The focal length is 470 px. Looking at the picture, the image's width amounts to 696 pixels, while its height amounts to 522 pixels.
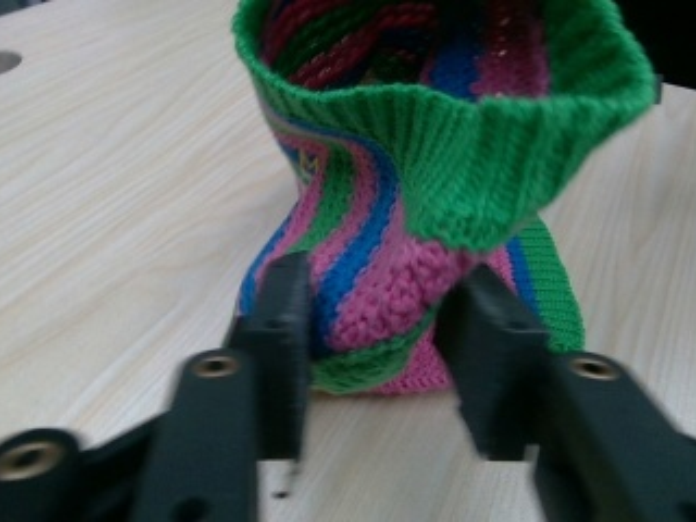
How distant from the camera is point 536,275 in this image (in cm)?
18.5

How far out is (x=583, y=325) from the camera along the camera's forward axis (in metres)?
0.198

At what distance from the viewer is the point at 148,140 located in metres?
0.281

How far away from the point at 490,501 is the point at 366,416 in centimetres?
4.7

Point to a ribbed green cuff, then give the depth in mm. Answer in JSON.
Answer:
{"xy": [479, 153], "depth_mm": 73}

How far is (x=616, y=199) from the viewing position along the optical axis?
0.839ft

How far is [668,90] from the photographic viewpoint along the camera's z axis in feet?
1.137

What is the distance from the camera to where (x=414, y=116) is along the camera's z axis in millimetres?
77

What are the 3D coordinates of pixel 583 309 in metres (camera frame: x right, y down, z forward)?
(0.100, 0.021, 0.203)

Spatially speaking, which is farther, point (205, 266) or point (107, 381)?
point (205, 266)

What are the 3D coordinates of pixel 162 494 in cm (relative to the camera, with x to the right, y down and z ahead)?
(-1.9, 2.4, 4.8)

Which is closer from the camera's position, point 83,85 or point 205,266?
point 205,266

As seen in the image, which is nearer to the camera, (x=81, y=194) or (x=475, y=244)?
(x=475, y=244)

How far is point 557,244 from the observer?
231 millimetres

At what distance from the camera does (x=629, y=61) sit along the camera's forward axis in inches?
3.03

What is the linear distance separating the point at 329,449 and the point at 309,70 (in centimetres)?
12.4

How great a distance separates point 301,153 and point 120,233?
147 mm
